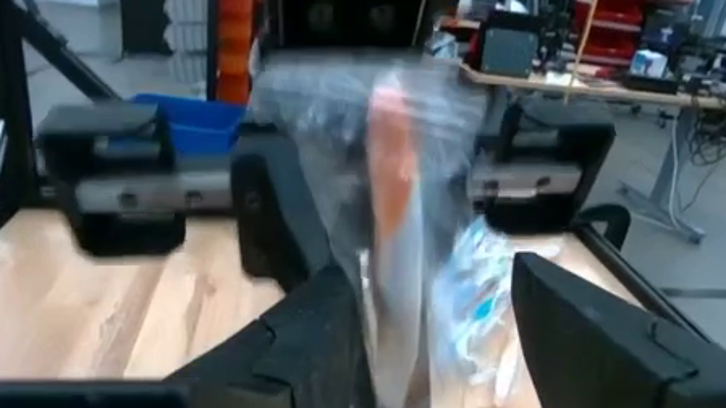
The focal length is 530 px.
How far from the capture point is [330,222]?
14.4cm

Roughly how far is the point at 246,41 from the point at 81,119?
2.500 m

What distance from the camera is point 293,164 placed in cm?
14.9

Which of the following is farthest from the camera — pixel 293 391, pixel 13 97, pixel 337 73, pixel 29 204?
pixel 29 204

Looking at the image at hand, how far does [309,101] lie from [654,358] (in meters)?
0.115

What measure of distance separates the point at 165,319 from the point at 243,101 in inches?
90.34

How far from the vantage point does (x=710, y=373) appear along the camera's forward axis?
5.8 cm

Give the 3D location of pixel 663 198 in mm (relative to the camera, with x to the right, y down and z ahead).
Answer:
(1708, -32, 2882)

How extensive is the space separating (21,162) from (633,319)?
68.2 cm

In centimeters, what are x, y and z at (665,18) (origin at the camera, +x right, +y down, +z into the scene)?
(266.7, -163.1, 440.4)

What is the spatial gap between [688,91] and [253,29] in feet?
6.908

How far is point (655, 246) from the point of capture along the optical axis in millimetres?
2602

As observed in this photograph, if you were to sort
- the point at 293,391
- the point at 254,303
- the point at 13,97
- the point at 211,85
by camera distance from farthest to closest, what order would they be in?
1. the point at 211,85
2. the point at 13,97
3. the point at 254,303
4. the point at 293,391

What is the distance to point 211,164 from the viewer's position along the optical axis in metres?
0.171

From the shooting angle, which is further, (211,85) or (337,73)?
(211,85)

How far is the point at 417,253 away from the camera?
0.132 m

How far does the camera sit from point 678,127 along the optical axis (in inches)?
107.03

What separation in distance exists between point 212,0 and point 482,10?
1.236 meters

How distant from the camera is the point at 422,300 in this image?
12.8 centimetres

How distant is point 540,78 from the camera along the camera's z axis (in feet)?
7.362

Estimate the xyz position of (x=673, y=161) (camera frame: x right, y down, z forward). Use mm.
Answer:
(1717, -236, 2796)

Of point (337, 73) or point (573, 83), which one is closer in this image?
point (337, 73)

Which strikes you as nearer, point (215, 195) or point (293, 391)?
point (293, 391)
